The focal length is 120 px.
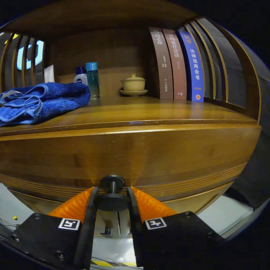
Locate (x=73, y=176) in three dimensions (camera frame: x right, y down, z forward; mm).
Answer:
(-66, 52, 115)

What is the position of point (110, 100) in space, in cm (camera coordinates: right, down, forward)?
(-5.4, -9.2, 27.4)

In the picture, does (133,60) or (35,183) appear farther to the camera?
(133,60)

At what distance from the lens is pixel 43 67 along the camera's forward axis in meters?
0.297

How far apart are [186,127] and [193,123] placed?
0.014m

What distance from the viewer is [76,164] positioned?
0.361 ft

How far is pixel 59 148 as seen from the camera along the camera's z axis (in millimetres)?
102

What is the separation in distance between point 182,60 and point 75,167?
0.358 meters

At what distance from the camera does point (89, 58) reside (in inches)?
13.89

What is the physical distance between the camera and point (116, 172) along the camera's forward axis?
0.389 feet

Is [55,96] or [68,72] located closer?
[55,96]

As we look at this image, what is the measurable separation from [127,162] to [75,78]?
1.261 ft

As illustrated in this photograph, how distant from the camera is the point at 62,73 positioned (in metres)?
0.360

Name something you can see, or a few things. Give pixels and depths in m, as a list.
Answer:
- dark round knob [112,201]: 0.093 m
- small white bottle [80,76]: 0.333 m
- saucer [134,93]: 0.342 m
- countertop [140,112]: 0.150 m
- white tube [49,74]: 0.290 m
- folded blue towel [39,102]: 0.114 m

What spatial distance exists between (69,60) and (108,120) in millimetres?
446

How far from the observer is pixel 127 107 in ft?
0.609

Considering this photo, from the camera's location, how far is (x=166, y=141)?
11.1cm

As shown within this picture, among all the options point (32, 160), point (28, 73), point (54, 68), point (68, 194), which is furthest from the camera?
point (54, 68)
